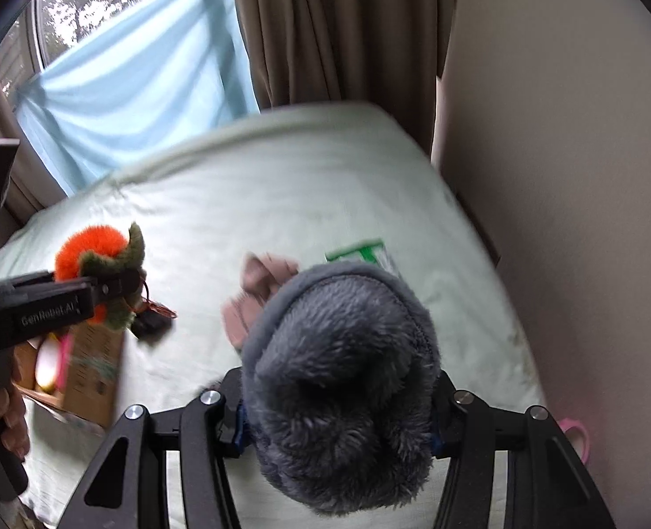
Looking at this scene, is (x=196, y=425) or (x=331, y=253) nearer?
(x=196, y=425)

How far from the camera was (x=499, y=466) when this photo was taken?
0.16 m

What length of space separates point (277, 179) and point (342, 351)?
0.47 metres

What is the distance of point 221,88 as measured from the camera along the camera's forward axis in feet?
2.53

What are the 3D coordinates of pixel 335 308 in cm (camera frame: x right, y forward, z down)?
(0.3, 6.9, 1.1)

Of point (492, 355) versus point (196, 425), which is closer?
point (196, 425)

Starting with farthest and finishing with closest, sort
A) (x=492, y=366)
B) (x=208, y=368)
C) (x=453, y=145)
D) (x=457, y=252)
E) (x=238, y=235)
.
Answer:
(x=453, y=145), (x=238, y=235), (x=457, y=252), (x=208, y=368), (x=492, y=366)

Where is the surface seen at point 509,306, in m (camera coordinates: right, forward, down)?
(0.223, 0.273, 0.049)

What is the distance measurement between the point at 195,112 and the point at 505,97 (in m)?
0.98

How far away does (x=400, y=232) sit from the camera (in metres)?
0.37

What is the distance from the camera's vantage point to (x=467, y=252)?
329 millimetres

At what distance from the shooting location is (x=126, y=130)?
2.565ft

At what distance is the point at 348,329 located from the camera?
0.210ft

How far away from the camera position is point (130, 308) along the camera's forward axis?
14.7 centimetres

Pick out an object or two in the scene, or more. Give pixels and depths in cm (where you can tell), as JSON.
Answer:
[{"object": "pinkish-brown cloth", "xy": [255, 292], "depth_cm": 30.1}, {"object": "cardboard box", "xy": [93, 363]}]

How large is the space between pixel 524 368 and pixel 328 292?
284 millimetres

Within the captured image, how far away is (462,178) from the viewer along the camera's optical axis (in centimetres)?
63.8

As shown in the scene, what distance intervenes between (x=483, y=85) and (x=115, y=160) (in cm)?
134.2
